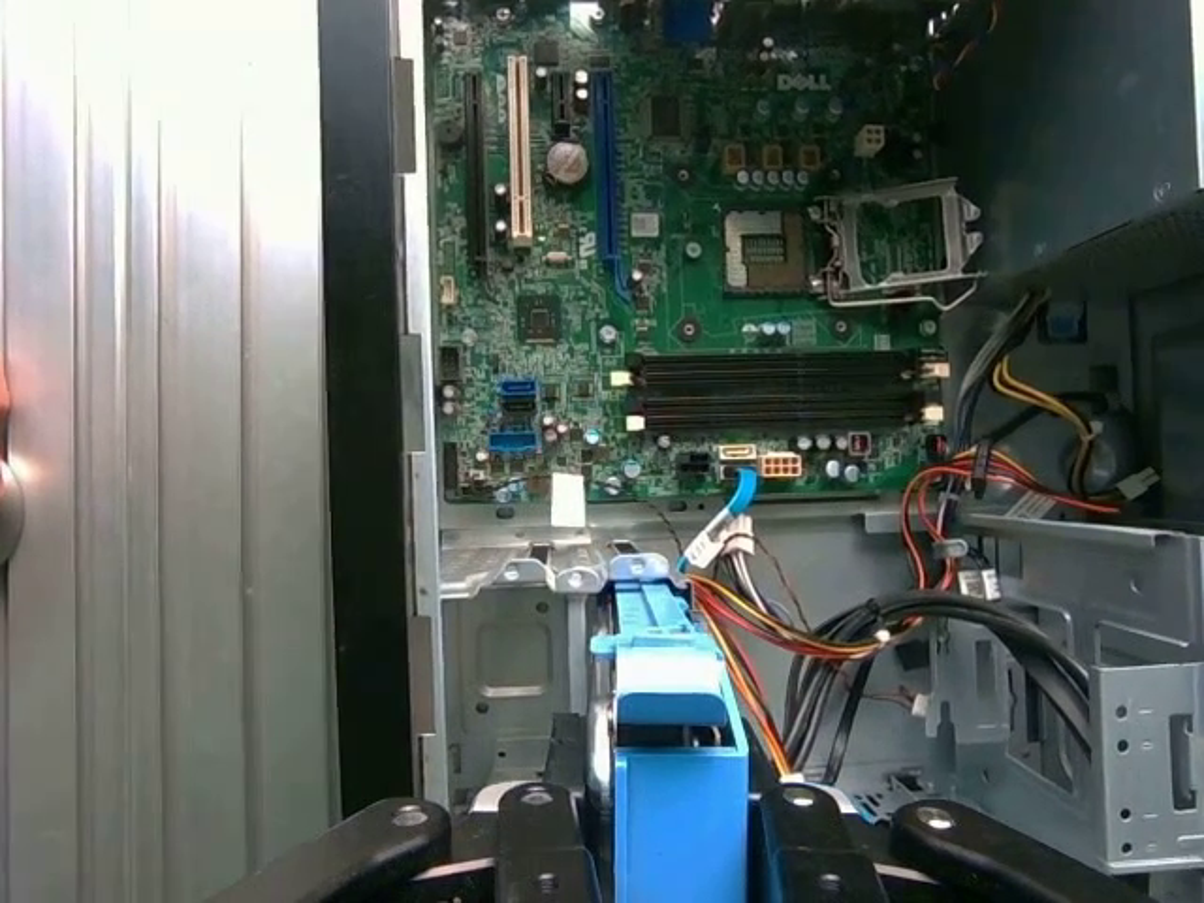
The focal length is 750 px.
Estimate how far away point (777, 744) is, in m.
0.30
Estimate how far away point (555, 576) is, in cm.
21.4
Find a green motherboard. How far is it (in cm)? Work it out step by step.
Position in the image: (646, 337)
Opposite edges: (685, 46), (691, 496)
Size in the image = √((691 - 685)² + (496 - 46)²) = 450 px
Physical size ≈ 22.1 cm
Distance from the camera = focal length · physical size / size in the image = 750 · 22.1 / 450 = 36.8 cm
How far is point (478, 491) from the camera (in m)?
0.35
